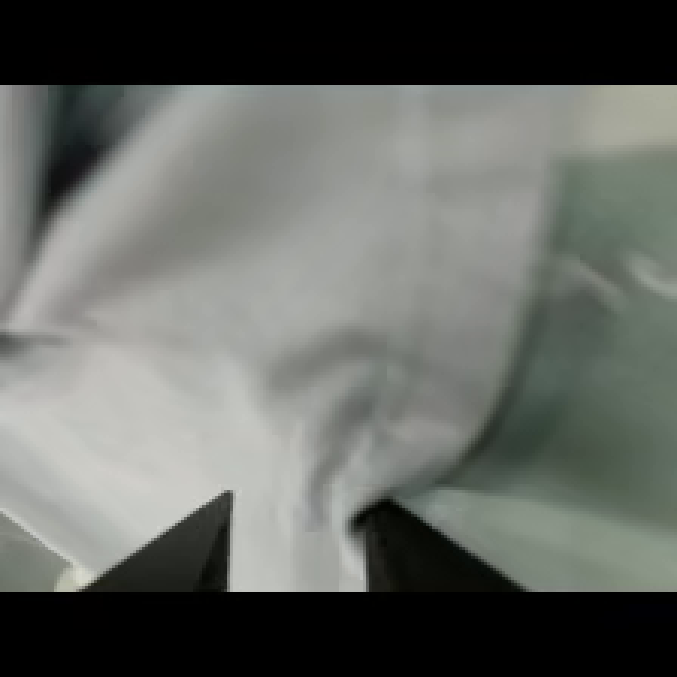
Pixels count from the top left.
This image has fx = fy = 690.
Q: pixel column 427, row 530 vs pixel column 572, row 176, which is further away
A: pixel column 427, row 530
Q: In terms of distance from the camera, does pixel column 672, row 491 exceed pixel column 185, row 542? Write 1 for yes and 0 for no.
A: 0
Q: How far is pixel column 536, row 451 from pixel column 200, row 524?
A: about 7.9 centimeters
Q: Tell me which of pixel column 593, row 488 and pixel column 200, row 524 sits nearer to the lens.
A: pixel column 593, row 488
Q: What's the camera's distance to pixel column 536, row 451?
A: about 14.5 centimeters
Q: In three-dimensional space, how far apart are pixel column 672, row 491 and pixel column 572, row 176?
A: about 6.4 centimeters
